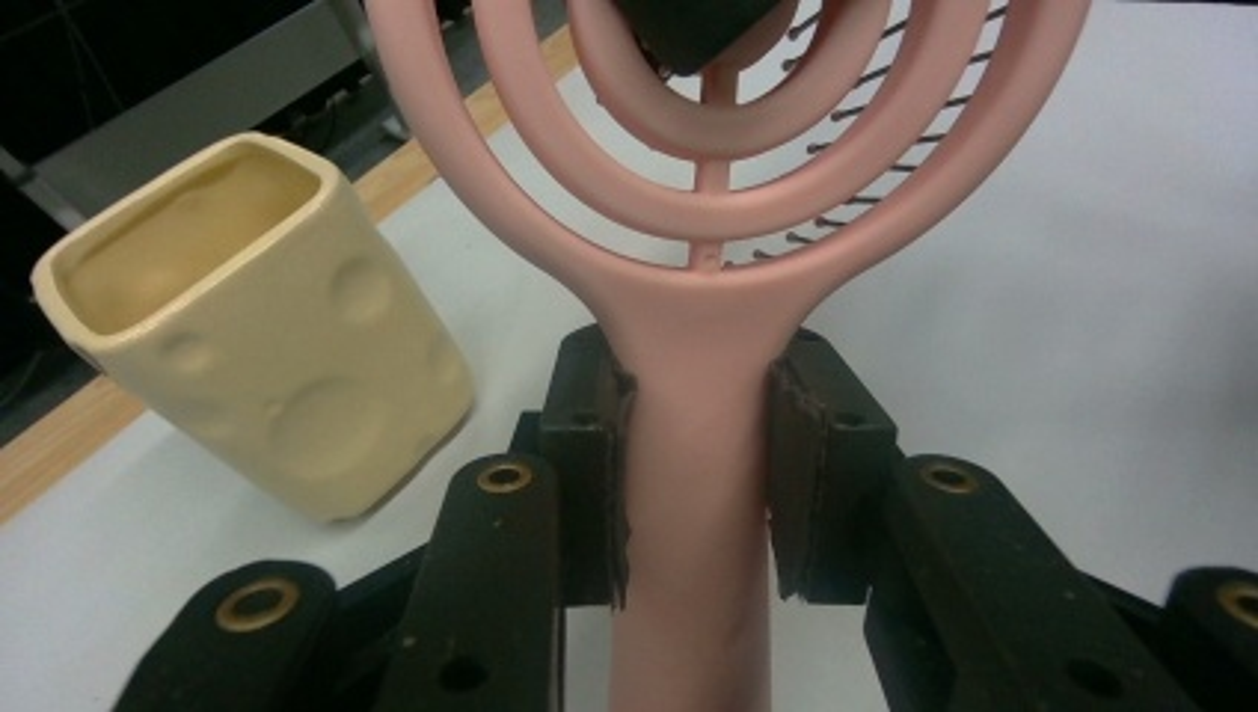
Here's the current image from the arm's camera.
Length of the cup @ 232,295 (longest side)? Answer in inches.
5.2
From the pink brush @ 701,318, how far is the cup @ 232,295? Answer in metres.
0.148
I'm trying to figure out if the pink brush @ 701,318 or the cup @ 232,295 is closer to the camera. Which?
pink brush
